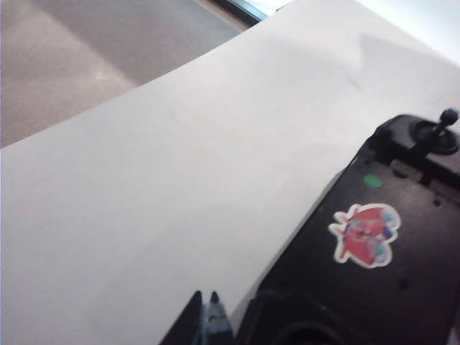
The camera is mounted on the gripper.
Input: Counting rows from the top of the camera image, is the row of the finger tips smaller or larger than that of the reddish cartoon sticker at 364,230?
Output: larger
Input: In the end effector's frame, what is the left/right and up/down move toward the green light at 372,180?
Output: right by 94 mm, down by 24 mm
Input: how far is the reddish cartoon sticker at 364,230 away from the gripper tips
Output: roughly 117 mm
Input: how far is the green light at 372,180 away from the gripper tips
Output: roughly 149 mm
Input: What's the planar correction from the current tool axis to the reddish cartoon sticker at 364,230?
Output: right by 79 mm, down by 36 mm
